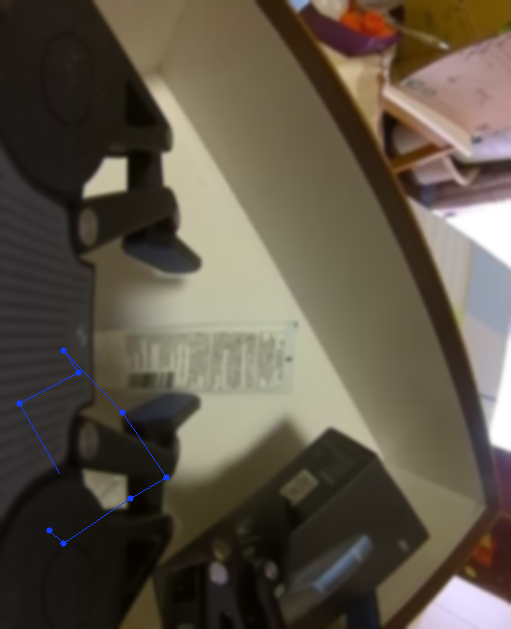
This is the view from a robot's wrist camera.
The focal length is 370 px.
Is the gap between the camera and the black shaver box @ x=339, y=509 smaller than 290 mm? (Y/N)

Y

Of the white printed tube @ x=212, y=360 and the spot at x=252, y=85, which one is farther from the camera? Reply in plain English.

The white printed tube @ x=212, y=360, by depth.

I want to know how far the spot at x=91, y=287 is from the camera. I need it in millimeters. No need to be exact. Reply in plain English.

The spot at x=91, y=287 sits about 64 mm away.

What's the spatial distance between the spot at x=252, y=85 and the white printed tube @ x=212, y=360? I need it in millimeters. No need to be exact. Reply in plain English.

Estimated: 140 mm.

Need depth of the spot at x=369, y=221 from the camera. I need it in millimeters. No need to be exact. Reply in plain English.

Looks like 137 mm.

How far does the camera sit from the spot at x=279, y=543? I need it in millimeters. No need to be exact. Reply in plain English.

The depth is 120 mm.

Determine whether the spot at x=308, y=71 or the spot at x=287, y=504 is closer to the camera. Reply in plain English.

The spot at x=308, y=71 is closer.

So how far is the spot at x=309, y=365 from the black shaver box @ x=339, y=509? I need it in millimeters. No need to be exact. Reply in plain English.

I get 114 mm.

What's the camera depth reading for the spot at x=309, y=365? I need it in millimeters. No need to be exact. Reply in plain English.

238 mm, roughly.

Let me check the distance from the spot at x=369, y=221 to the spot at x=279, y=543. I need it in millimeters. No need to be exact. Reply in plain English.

Estimated: 131 mm.

